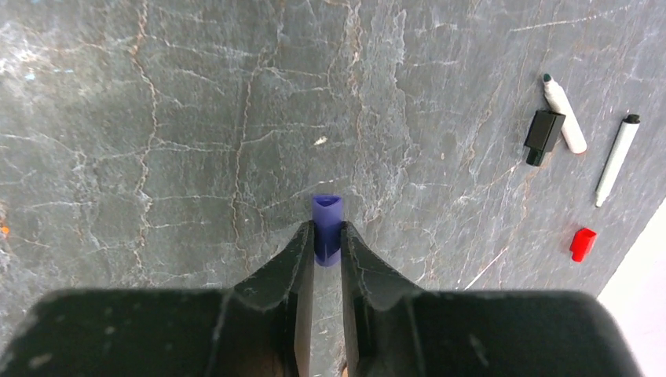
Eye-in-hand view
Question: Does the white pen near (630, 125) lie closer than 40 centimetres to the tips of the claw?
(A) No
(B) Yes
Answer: (B) Yes

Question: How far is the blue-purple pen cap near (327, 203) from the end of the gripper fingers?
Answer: 1.3 centimetres

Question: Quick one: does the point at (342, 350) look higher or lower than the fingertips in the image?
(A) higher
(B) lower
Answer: (B) lower

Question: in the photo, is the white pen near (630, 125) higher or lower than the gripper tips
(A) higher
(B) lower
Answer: (A) higher

